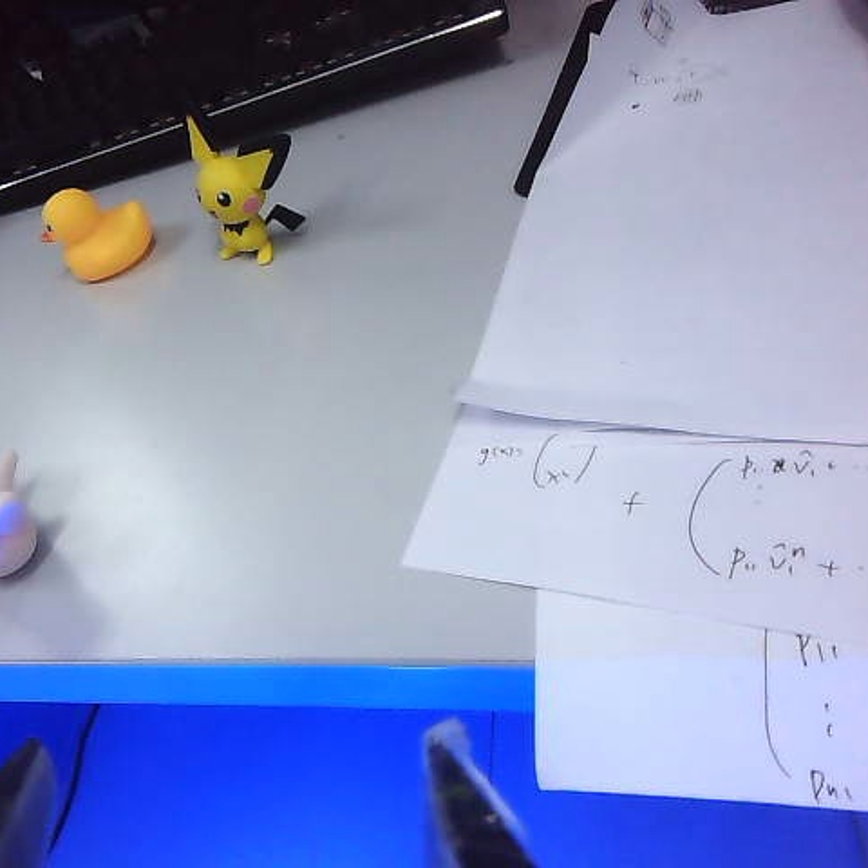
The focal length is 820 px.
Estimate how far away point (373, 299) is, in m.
0.345
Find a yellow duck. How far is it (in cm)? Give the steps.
Position in the image: (107, 239)
Edge pixels: (44, 227), (147, 249)
Apparent span = √((147 − 44)² + (249 − 227)²) = 105 px
Real span ≈ 5.1 cm
Distance = focal length × real span ÷ apparent span = 820 × 5.1 ÷ 105 = 39.8 cm
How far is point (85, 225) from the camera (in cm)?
41.5
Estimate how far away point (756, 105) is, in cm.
35.6
